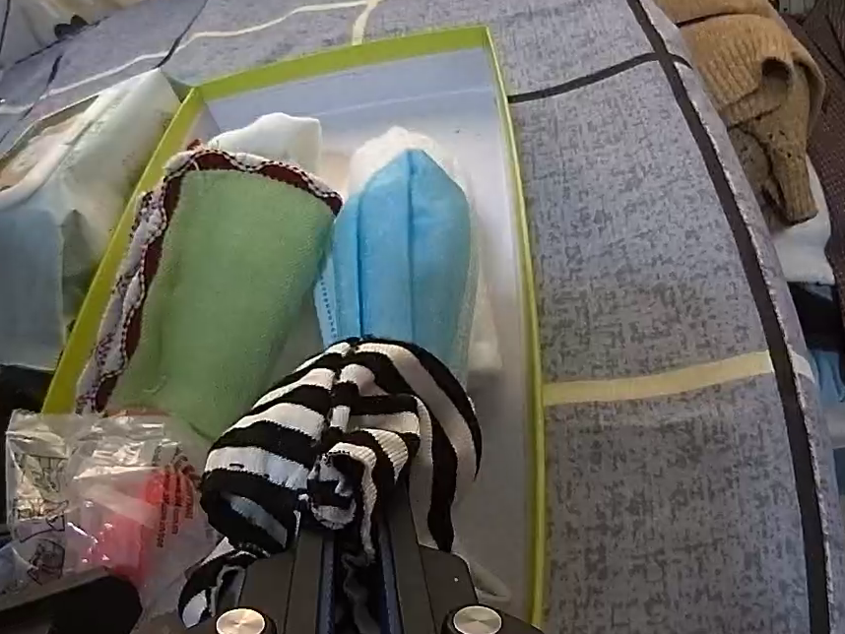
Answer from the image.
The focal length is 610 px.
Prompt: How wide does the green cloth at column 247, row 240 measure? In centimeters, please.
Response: 4.0 cm

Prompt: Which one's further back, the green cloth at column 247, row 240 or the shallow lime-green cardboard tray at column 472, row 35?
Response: the shallow lime-green cardboard tray

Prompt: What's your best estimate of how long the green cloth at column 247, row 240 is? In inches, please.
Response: 2.7 in

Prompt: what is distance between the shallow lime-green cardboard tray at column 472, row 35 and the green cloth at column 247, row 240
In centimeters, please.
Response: 16.7 cm

